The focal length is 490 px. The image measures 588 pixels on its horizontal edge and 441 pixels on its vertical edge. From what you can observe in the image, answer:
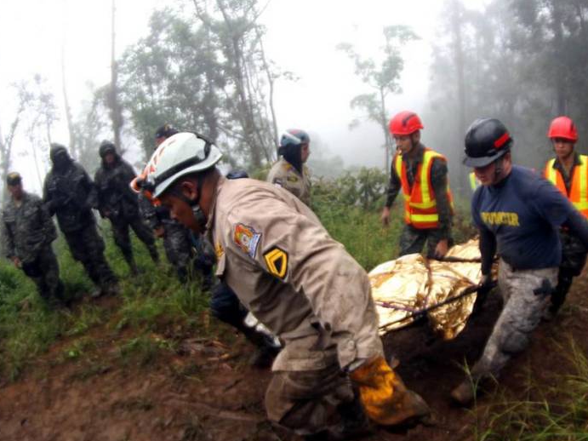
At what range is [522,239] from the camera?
2709mm

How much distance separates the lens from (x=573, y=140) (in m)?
3.42

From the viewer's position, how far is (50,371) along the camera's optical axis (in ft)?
14.3

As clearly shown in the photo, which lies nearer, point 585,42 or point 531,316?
point 531,316

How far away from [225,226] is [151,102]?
1703cm

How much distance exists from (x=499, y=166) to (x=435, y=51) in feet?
127

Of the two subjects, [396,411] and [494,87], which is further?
[494,87]

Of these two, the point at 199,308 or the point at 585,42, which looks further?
the point at 585,42

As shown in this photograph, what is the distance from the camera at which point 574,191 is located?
349 cm

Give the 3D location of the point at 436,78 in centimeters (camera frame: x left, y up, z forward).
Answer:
(-1219, 1206, 4133)

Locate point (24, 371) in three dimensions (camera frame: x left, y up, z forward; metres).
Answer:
(2.32, -1.31, 4.49)

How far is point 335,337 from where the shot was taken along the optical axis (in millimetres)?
1451

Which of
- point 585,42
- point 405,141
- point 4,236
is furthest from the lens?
point 585,42

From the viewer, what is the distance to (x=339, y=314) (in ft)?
4.65

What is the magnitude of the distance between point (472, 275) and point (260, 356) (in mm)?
1658

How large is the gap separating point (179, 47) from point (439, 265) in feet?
55.5

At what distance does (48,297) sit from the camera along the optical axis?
5978mm

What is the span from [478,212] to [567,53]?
1975 cm

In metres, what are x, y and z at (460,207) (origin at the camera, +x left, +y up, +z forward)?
(-4.38, 0.35, 12.64)

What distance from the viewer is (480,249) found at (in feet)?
10.2

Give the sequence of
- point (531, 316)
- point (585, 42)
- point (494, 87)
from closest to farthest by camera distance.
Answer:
point (531, 316)
point (585, 42)
point (494, 87)

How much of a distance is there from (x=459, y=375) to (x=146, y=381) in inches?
89.8

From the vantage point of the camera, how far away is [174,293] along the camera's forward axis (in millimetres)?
5147
